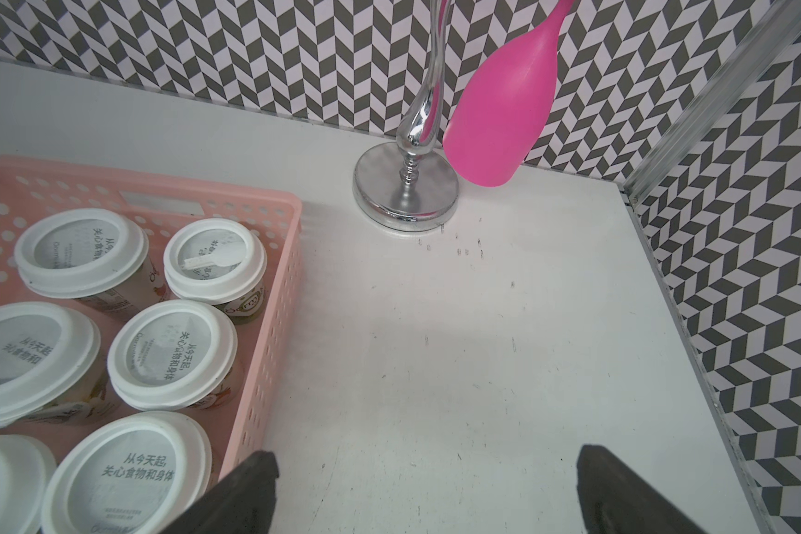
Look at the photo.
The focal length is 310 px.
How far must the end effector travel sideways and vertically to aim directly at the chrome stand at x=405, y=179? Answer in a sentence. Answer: Move 0.3 in to the left and 0.6 in up to align with the chrome stand.
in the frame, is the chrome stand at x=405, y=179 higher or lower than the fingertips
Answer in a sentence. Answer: In the frame, the chrome stand at x=405, y=179 appears higher than the fingertips.
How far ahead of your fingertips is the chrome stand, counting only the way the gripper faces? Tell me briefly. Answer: Approximately 14.4 in.
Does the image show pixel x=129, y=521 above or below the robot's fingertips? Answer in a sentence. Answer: In the image, pixel x=129, y=521 is below the robot's fingertips.
